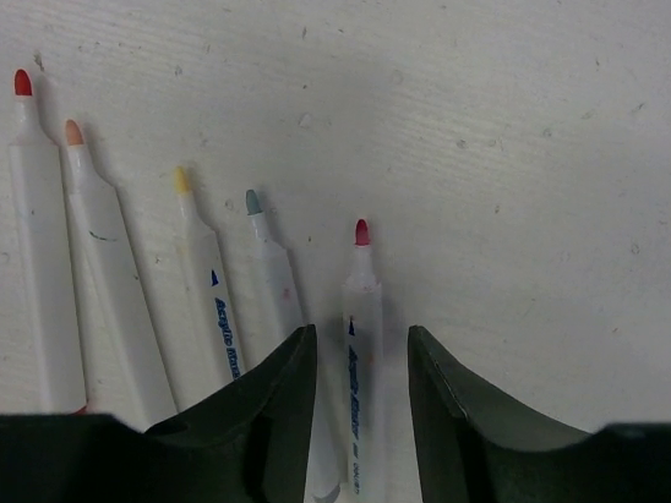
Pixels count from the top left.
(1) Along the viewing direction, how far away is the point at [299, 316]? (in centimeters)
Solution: 15.7 centimeters.
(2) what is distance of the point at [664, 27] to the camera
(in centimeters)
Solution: 13.6 centimeters.
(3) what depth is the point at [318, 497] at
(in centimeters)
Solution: 17.6 centimeters.
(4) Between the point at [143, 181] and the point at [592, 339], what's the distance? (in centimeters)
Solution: 15.7 centimeters.
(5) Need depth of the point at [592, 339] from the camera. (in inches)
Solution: 6.4 inches.
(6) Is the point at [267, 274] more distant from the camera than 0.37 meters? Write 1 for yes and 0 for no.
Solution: 0
